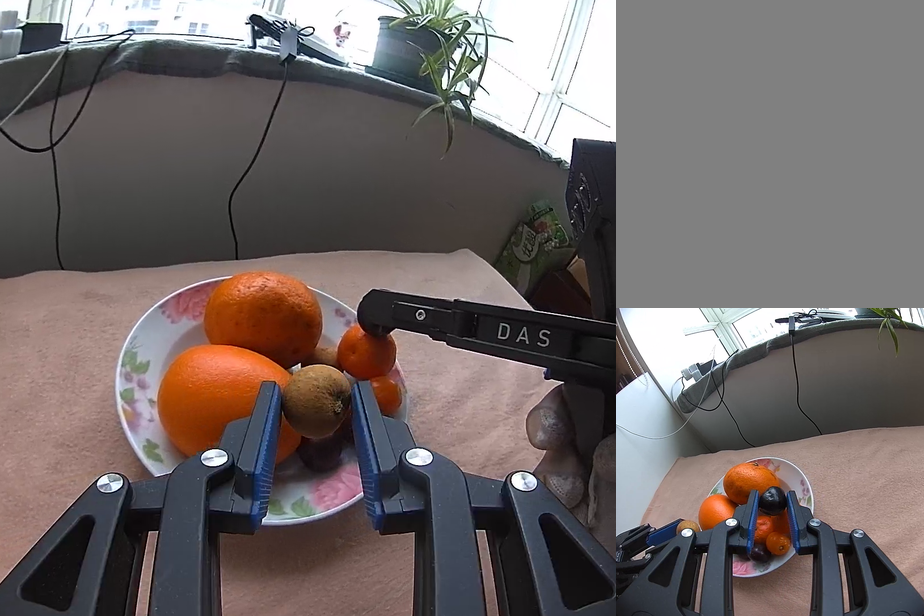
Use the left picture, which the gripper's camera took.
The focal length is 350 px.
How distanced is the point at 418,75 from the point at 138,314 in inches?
20.23

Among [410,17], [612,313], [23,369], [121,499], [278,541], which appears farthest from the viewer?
[410,17]

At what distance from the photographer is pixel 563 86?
4.164 feet

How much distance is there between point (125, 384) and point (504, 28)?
75.24 inches

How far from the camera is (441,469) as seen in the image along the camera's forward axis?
0.244ft

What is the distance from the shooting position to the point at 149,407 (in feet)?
0.578

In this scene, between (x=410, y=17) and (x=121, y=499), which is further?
(x=410, y=17)

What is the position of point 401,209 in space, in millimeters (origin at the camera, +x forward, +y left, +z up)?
(562, -157, 168)

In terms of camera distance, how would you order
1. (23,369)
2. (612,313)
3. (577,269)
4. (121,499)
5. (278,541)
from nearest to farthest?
1. (121,499)
2. (612,313)
3. (278,541)
4. (23,369)
5. (577,269)

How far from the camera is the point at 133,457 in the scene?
17.1cm

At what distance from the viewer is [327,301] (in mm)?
267

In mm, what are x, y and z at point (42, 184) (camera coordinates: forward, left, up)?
(303, 312, 142)

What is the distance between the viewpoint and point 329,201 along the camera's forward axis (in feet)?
1.622

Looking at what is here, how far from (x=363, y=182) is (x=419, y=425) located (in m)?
0.378

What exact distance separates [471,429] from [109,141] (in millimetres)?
454

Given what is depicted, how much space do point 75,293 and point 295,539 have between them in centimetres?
24.8

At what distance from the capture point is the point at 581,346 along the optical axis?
0.091 m

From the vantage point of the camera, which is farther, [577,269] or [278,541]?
[577,269]

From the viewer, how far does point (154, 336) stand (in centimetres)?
21.0

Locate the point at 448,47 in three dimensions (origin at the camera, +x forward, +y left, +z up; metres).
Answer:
(0.341, -0.185, 0.347)

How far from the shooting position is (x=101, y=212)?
14.25 inches

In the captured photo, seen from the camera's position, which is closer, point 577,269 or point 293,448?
point 293,448

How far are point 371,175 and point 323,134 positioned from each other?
0.110 metres
